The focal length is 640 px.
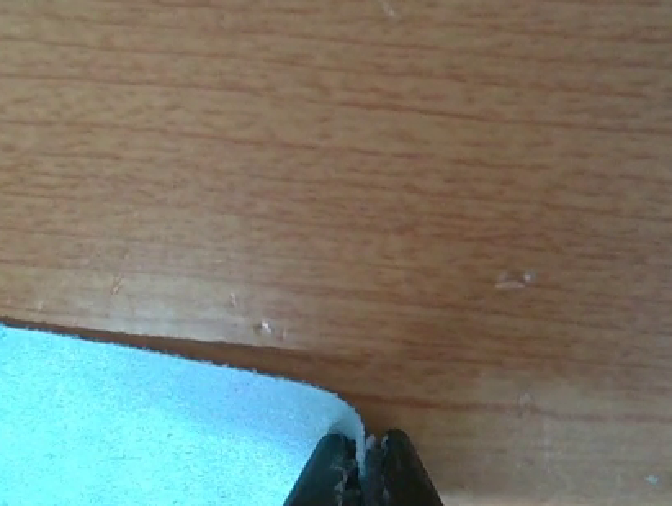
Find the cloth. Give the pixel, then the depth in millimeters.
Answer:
(44, 456), 104 millimeters

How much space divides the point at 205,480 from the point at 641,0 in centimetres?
9.0

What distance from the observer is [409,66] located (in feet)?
0.26

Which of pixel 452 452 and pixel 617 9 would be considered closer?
pixel 617 9

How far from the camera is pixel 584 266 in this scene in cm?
8.3

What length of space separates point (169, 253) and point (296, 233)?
19mm

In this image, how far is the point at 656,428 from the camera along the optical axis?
0.09 m

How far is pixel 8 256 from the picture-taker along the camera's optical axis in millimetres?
96

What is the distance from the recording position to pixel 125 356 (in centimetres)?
9.6

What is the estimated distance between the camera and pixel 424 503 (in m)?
0.07

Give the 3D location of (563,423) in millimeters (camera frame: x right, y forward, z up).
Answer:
(32, 91, -24)

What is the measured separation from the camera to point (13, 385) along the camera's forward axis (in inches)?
4.00

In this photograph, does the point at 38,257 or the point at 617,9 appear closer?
the point at 617,9

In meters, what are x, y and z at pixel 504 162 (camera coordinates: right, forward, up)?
(0.021, 0.081, 0.011)

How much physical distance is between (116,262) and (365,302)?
1.43 inches

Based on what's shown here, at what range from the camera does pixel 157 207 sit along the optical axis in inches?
3.54
